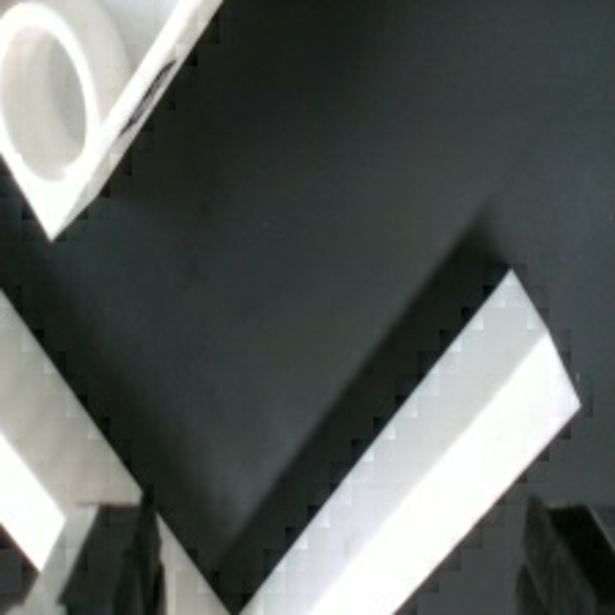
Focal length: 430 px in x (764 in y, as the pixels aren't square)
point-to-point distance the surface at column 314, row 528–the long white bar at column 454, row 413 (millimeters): 69
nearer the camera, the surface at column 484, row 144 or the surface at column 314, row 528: surface at column 484, row 144
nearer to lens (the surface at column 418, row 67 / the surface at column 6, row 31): surface at column 6, row 31
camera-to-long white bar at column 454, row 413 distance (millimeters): 155
